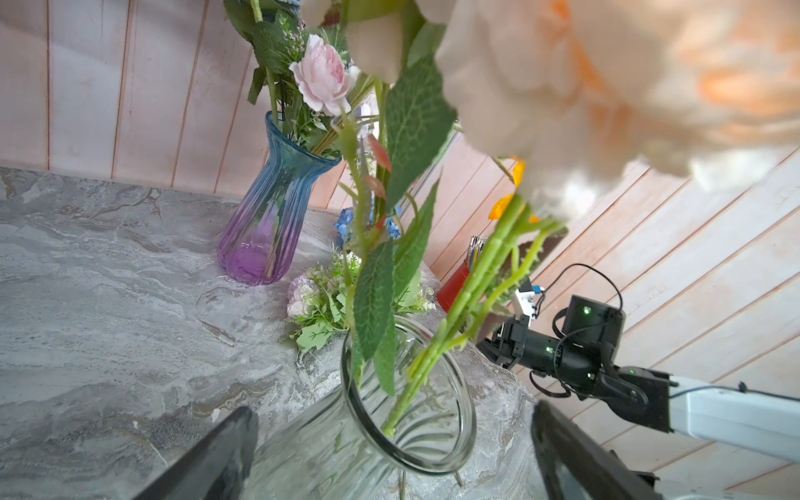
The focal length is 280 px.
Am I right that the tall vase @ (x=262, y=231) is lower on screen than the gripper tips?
No

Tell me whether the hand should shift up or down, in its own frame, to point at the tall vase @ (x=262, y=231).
Down

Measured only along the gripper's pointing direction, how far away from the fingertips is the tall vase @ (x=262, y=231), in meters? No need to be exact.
0.29m

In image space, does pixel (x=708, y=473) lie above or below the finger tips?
Below

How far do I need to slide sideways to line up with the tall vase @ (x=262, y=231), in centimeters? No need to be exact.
Left: 18cm

